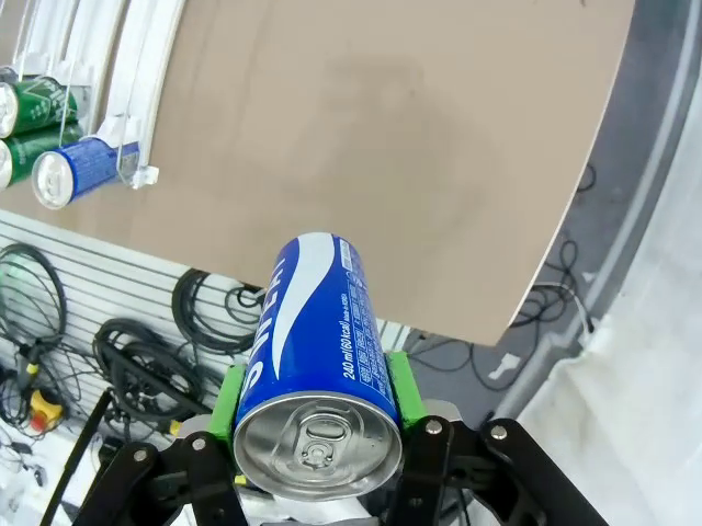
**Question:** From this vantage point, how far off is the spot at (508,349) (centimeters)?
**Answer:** 169.6 centimeters

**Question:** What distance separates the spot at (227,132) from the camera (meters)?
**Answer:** 0.395 meters

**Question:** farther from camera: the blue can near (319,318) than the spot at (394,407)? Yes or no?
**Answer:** yes

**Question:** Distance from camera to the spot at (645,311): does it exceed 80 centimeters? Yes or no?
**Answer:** yes

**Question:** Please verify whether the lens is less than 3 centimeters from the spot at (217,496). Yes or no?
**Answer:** no

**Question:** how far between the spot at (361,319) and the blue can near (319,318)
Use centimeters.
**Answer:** 1.6 centimeters

